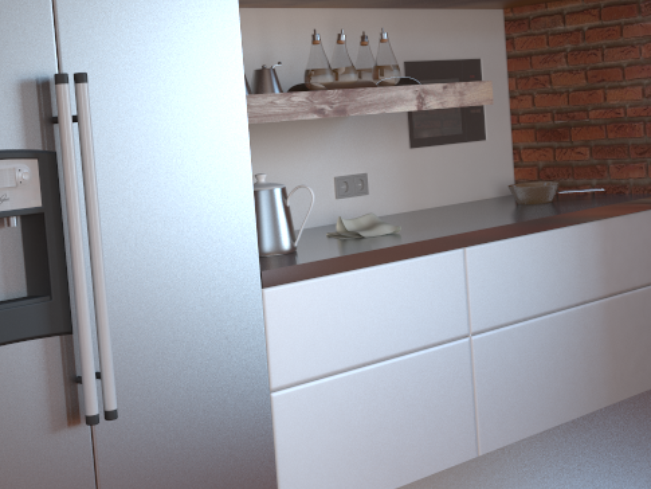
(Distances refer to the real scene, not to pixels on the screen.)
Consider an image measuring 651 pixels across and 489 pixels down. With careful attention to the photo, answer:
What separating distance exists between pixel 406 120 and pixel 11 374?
2.25m

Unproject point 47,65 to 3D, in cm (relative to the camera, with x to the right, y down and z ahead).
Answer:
(-62, -40, 263)

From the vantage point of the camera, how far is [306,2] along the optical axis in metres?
3.88

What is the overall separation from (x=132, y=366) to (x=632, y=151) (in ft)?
7.97

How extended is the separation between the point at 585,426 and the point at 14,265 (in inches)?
66.1

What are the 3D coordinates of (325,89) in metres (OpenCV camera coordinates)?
(0.00, -0.48, 3.62)

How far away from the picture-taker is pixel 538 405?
12.8ft

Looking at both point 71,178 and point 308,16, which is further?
point 308,16

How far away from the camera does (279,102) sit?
318 centimetres

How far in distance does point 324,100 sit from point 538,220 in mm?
972

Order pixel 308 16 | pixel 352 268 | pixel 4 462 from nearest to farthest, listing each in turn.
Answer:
pixel 4 462
pixel 352 268
pixel 308 16

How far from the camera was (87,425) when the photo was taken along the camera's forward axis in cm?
268

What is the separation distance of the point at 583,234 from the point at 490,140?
0.88 metres

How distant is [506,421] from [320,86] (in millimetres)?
1218

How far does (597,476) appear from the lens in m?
1.13

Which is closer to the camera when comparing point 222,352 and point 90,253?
point 90,253

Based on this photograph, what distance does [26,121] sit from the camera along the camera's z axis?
103 inches

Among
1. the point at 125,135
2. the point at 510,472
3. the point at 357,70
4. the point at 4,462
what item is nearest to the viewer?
the point at 510,472

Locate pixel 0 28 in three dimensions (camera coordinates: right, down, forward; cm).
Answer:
(-71, -47, 255)

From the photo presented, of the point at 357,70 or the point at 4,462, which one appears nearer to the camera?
the point at 4,462

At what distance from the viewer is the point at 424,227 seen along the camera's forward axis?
386 centimetres

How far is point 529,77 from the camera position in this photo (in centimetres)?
481

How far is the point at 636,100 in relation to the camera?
4459 millimetres
